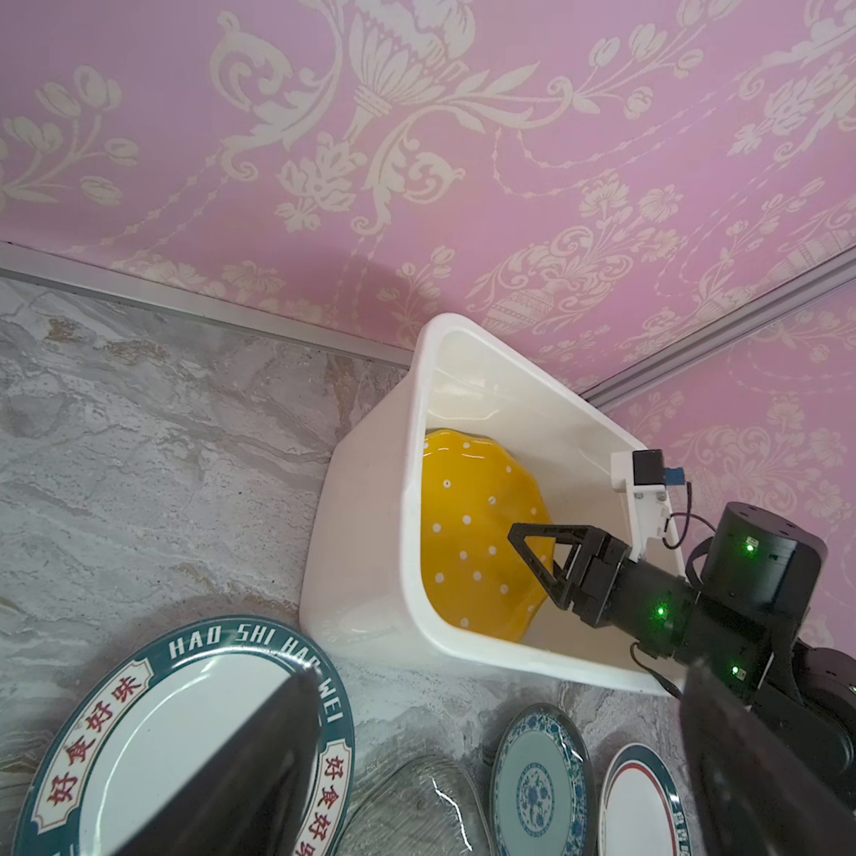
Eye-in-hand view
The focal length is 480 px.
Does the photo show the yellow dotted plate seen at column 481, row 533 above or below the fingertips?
In the photo, the yellow dotted plate seen at column 481, row 533 is above the fingertips.
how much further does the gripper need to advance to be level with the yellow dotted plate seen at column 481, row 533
Approximately 31.2 cm.
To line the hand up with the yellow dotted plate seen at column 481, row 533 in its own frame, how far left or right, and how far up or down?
Move the gripper 1.9 cm to the left and 21.7 cm down.
